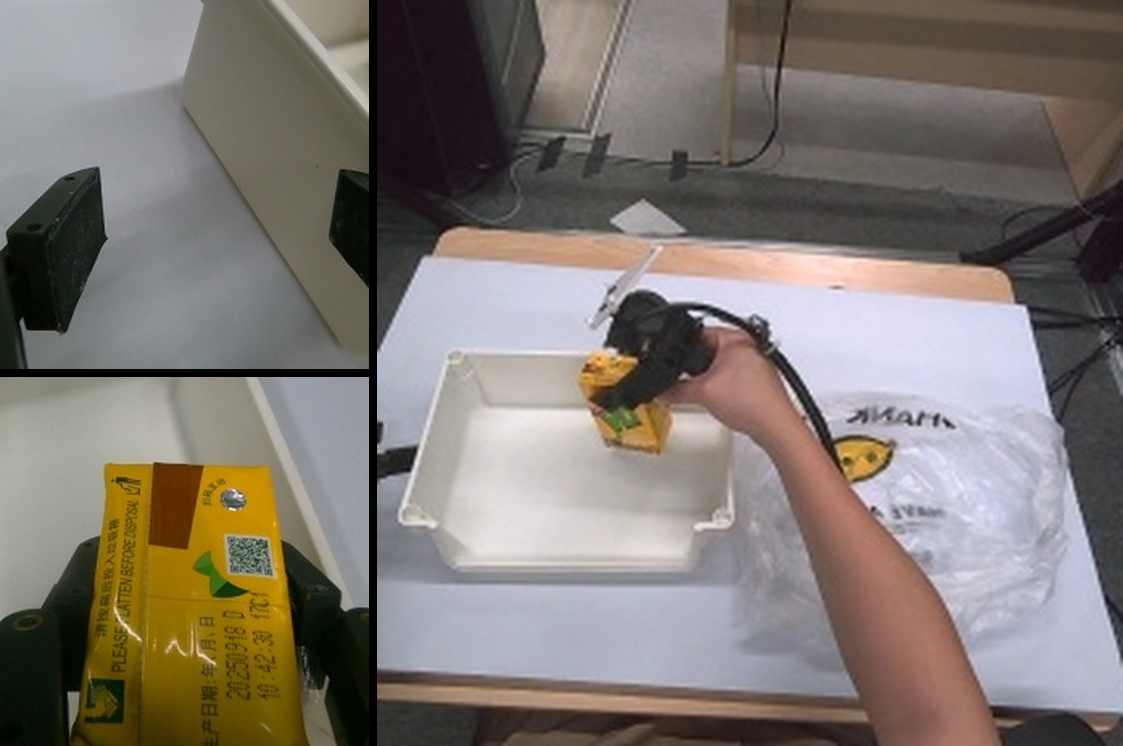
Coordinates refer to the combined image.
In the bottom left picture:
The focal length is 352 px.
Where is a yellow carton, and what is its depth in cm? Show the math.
Pixel: (192, 608)
Edge pixels: (94, 604), (289, 604)
Size in the image = 289 - 94 = 195 px
Actual size ≈ 4.1 cm
Depth = focal length * actual size / size in the image = 352 * 4.1 / 195 = 7.4 cm
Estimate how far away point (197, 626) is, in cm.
7.1
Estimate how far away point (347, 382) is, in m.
0.23
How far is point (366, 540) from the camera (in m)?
0.20
